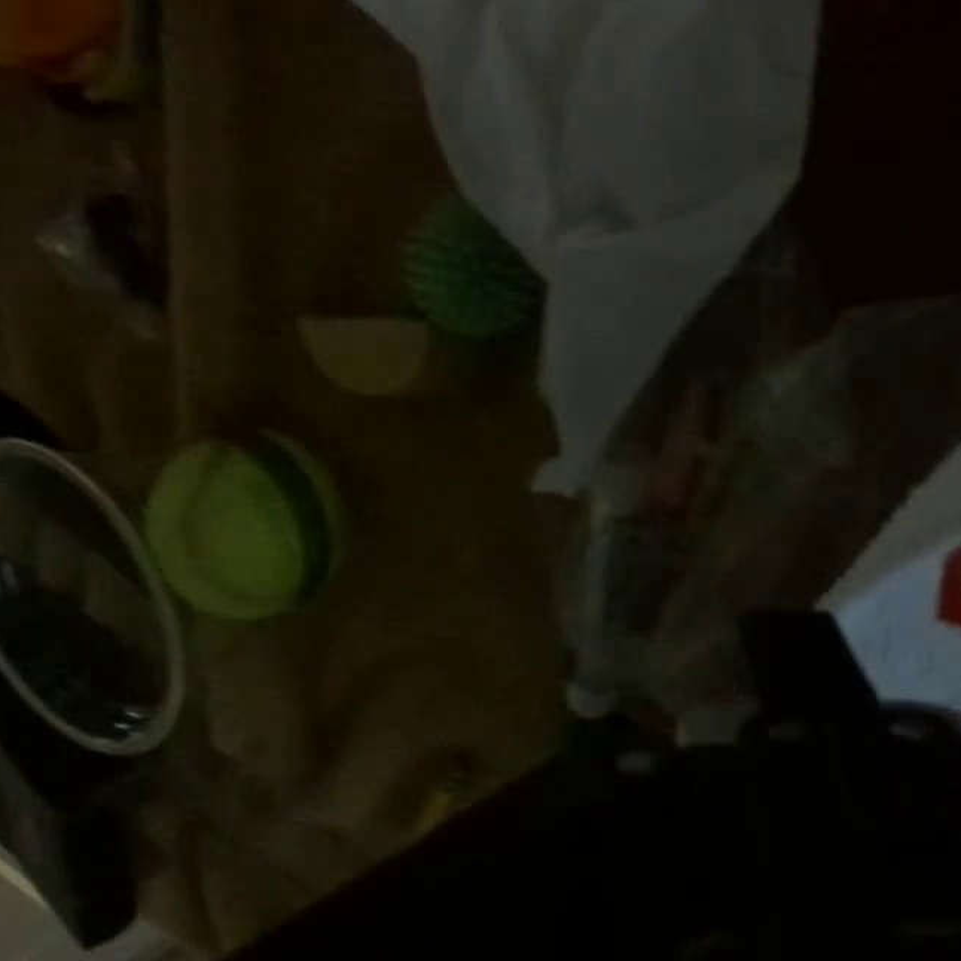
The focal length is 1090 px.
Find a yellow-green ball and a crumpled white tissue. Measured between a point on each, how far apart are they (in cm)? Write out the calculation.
Yellow-green ball: at (234, 528), depth ≈ 34.1 cm
Crumpled white tissue: at (637, 162), depth ≈ 25.1 cm
Difference in the image plane ≈ 14.8 cm
Depth difference = 34.1 − 25.1 = 9.0 cm
Straight-line distance = √(difference in the image plane² + depth difference²) = √(14.8² + 9.0²) = 17.3 cm
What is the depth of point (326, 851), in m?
0.476
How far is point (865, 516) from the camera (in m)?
0.277
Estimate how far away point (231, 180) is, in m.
0.347
